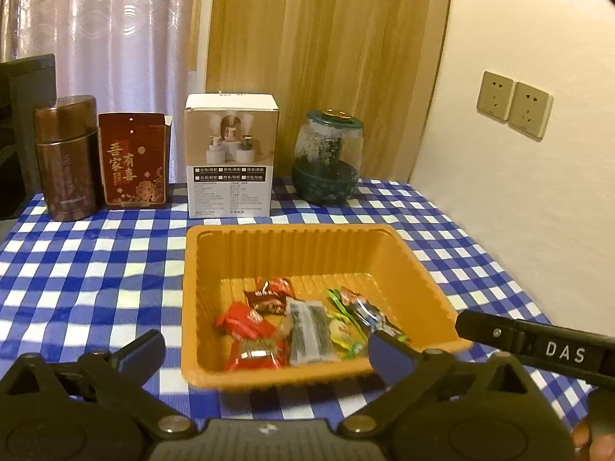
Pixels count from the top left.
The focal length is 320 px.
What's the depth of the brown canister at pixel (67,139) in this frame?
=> ~15 in.
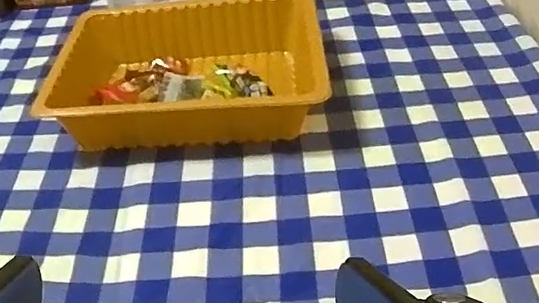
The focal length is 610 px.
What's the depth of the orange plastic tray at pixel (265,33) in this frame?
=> ~28 in.
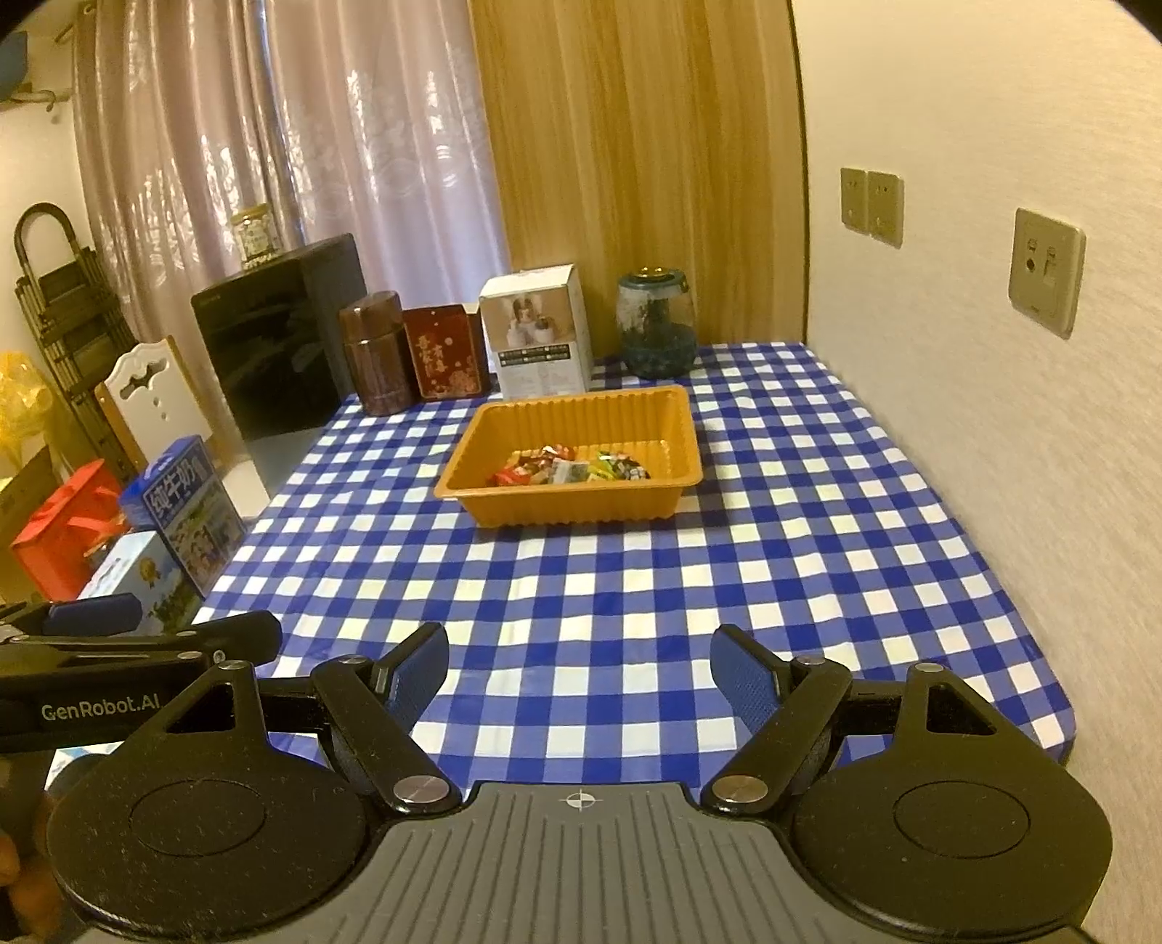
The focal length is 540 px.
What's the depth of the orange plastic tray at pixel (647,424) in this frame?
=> ~27 in.
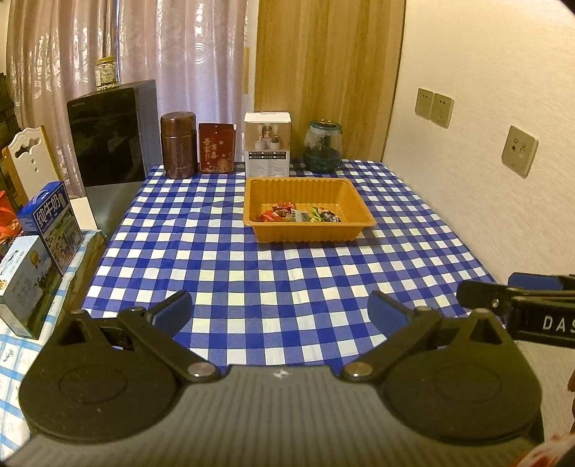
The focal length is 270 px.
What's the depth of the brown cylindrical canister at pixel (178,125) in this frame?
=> ~28 in.
